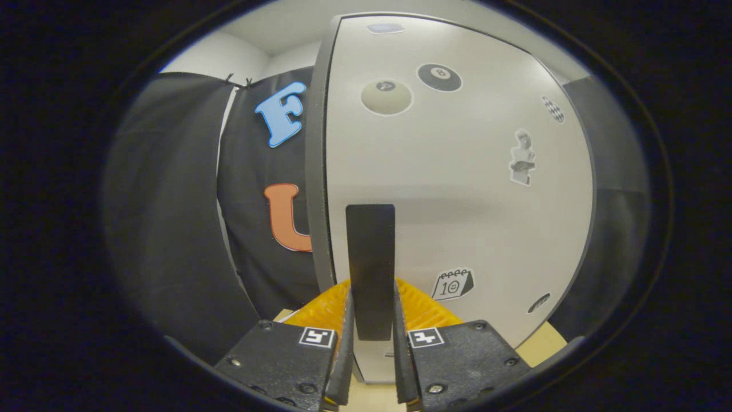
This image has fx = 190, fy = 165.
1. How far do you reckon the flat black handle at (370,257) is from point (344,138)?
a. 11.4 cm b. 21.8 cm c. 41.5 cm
a
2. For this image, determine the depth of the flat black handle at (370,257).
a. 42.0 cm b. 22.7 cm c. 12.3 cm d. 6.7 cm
c
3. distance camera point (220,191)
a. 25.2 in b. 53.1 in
a
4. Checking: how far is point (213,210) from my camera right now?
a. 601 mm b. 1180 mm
a
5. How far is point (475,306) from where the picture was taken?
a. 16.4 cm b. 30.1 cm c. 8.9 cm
a
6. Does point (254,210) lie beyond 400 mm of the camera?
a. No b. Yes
b
